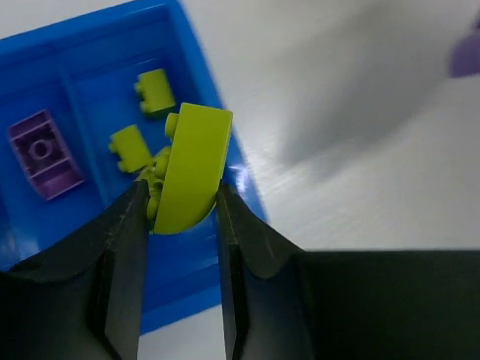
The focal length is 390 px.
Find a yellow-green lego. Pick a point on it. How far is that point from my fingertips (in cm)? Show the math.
Where the fingertips would meet: pixel (182, 190), depth ~ 14.9 cm
Yellow-green lego: pixel (158, 102), depth ~ 29.5 cm
Forward = object depth - fingertip depth = 29.5 - 14.9 = 14.6 cm
Right of the fingertips ~ -2.5 cm
Down from the fingertips ~ -4.9 cm
Total distance = sqrt(forward**2 + right**2 + down**2) = sqrt(14.6**2 + (-2.5)**2 + (-4.9)**2) = 15.6 cm
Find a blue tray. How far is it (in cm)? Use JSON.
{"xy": [74, 67], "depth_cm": 29.5}
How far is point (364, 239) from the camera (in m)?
0.321
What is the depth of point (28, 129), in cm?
29.1
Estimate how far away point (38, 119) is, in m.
0.291
